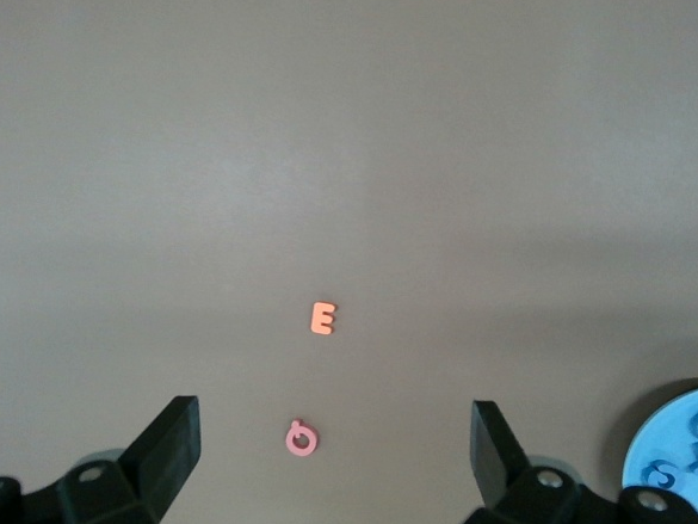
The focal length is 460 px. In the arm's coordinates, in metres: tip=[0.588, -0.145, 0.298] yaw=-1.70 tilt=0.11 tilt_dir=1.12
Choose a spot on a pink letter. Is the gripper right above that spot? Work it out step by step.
Pink letter: pixel (300, 439)
Spot straight below the gripper: (388, 292)
Error right in the picture ≈ -0.098 m
Error up in the picture ≈ -0.158 m
Picture right, in the arm's axes = (cos(yaw), sin(yaw)) = (cos(-1.70), sin(-1.70)) = (-0.129, -0.992)
Picture up, in the arm's axes = (-sin(yaw), cos(yaw)) = (0.992, -0.129)
Move = error right * picture right + error up * picture up = -0.098 * (-0.129, -0.992) + (-0.158) * (0.992, -0.129) = (-0.144, 0.118) m
Target = tip + move = (0.588, -0.145) + (-0.144, 0.118) = (0.444, -0.027) m
Distance to move = sqrt((-0.144)^2 + 0.118^2) = 0.186 m
Lined up (within 0.02 m)? 0.186 >= 0.02, so no
